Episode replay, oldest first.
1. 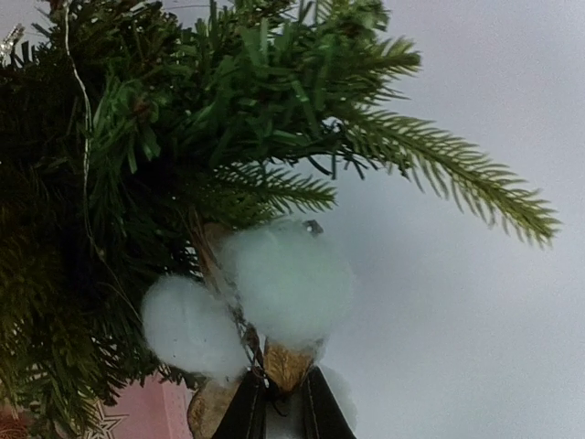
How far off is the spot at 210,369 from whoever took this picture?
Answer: Close to 8.6 cm.
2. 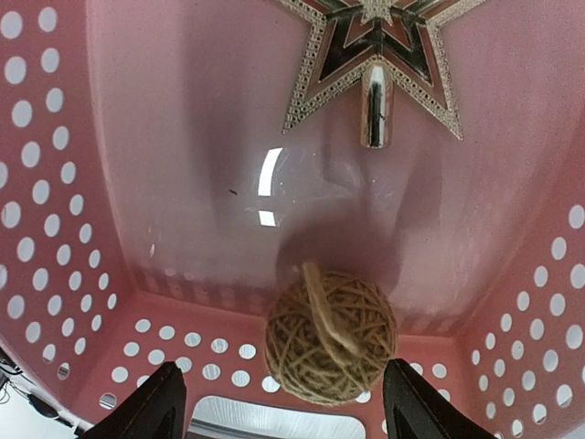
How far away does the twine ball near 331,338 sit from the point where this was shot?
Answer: 10.9 cm, roughly.
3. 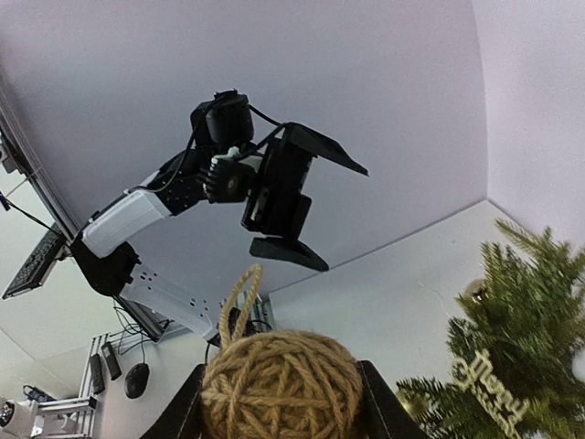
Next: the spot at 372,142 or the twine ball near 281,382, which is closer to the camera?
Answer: The closer one is the twine ball near 281,382.
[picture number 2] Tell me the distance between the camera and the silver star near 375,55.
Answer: The depth is 8.3 cm.
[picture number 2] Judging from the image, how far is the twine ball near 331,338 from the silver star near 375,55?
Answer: It's about 9.7 cm.
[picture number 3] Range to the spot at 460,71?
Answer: Maybe 61.6 cm.
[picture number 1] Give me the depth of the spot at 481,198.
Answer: Approximately 8.1 cm.
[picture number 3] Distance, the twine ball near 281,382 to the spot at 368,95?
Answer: Approximately 64.6 cm.
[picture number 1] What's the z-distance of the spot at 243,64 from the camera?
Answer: Its depth is about 7.0 cm.
